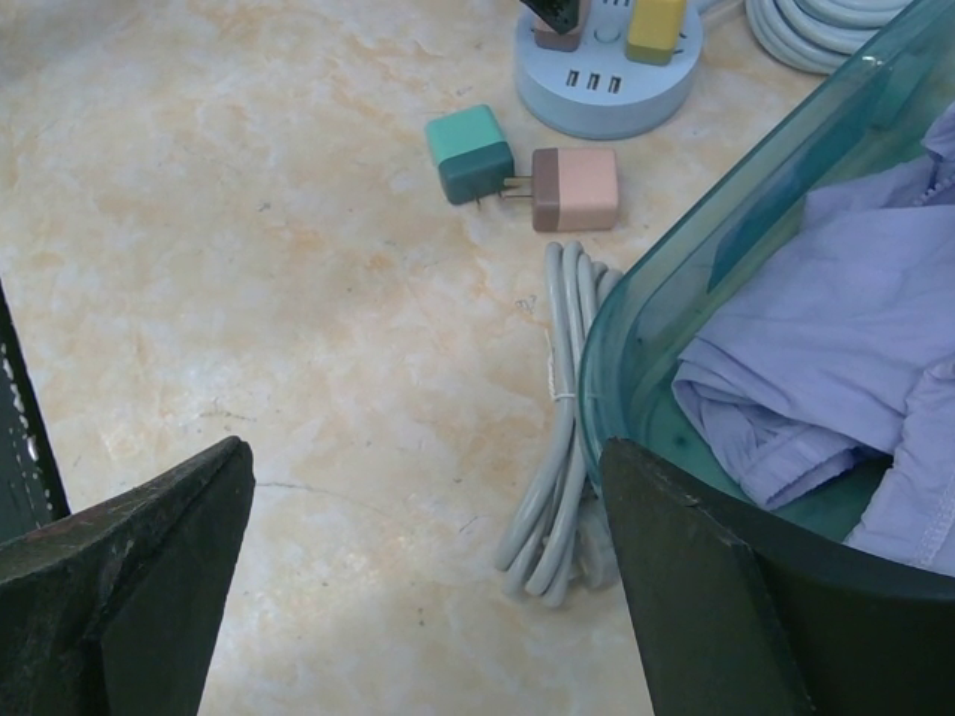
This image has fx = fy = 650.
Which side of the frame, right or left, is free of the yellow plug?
Left.

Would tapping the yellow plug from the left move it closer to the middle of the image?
No.

